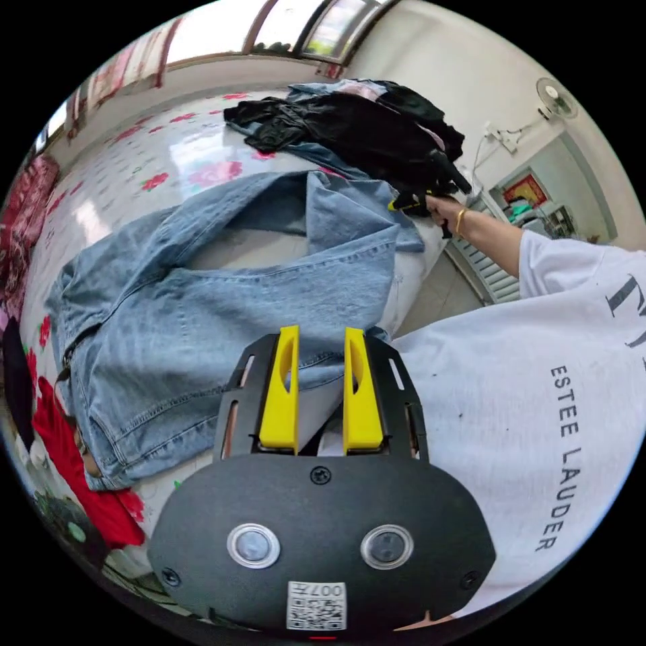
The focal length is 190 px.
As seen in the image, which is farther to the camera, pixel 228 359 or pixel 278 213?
pixel 278 213

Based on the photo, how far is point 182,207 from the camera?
236 mm

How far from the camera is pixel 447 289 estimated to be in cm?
144.0

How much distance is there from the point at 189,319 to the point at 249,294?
9.4 centimetres

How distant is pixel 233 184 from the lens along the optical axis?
0.258 m

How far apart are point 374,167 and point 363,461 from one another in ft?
2.045

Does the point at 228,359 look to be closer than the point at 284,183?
Yes

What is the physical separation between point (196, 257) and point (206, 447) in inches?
11.22

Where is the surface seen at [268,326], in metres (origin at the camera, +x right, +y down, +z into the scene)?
(-0.070, -0.002, 0.232)

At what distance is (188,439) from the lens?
0.184m

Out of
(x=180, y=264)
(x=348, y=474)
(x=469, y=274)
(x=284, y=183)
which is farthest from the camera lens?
(x=469, y=274)

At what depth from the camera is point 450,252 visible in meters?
1.456

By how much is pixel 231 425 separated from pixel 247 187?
0.364m

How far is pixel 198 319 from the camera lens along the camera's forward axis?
223mm

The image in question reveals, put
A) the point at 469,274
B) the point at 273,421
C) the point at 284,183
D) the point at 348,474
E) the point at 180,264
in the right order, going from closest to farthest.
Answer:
the point at 348,474, the point at 273,421, the point at 180,264, the point at 284,183, the point at 469,274

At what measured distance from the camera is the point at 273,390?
0.078 m

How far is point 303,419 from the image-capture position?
239 millimetres

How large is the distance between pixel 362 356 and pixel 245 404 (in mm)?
62

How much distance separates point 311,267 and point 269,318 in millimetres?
88

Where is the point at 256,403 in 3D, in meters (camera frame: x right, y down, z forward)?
(-0.028, 0.031, 0.072)

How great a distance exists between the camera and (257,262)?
28.6 centimetres

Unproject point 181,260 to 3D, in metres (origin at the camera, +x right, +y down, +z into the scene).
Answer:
(-0.225, -0.106, 0.235)

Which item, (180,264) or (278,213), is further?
(278,213)
